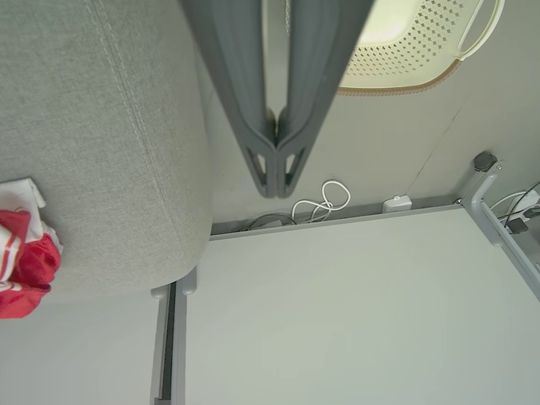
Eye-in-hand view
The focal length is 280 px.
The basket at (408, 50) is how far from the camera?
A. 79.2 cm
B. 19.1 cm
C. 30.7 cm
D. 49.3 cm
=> D
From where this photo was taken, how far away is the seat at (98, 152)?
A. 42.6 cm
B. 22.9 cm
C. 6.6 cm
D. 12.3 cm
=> B
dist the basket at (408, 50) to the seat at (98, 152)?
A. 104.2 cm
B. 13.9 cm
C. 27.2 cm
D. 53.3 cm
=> D
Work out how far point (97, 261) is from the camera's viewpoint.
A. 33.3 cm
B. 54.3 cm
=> A
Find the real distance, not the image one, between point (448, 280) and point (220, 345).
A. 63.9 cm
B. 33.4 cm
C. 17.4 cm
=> A
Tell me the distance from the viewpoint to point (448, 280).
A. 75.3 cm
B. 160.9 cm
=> A
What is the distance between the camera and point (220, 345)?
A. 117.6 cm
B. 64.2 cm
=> B
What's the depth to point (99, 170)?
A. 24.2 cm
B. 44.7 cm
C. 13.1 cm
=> A
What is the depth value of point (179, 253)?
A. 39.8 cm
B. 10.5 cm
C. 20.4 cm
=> A
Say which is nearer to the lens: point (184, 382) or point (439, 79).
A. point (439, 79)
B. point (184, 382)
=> A
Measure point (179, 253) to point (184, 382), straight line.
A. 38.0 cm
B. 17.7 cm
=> A
